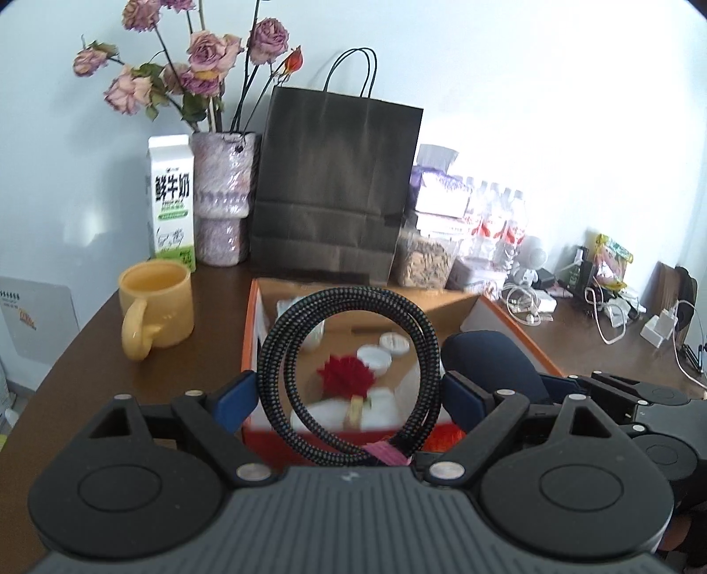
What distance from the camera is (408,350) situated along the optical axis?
0.434m

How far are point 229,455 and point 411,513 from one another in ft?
0.133

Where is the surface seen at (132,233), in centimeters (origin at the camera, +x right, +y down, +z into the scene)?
(-49.6, -14.0, 62.2)

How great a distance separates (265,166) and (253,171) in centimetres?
3.0

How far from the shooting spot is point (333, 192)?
1.768 feet

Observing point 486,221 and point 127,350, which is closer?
point 127,350

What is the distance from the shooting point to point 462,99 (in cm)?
56.4

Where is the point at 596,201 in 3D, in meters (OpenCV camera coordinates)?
(0.673, -0.256, 0.696)

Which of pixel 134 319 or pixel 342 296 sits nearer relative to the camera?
pixel 342 296

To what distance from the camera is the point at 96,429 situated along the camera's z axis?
65 mm

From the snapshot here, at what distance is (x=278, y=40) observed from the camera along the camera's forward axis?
34.8 cm

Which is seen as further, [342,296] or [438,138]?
[438,138]

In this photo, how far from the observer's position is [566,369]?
0.448 meters

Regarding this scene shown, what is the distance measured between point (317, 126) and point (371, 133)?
0.090m

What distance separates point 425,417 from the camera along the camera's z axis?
0.427ft

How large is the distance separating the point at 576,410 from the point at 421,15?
0.715 m

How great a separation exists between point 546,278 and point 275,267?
64.1 cm

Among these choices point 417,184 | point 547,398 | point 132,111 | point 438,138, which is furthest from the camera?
point 438,138

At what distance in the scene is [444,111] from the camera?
1.892 ft

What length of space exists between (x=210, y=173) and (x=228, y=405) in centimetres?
47.6

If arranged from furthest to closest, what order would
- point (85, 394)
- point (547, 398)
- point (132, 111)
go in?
point (132, 111), point (85, 394), point (547, 398)

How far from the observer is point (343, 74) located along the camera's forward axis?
0.522 metres

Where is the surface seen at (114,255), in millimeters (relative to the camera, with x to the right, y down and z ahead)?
(-567, -95, 638)
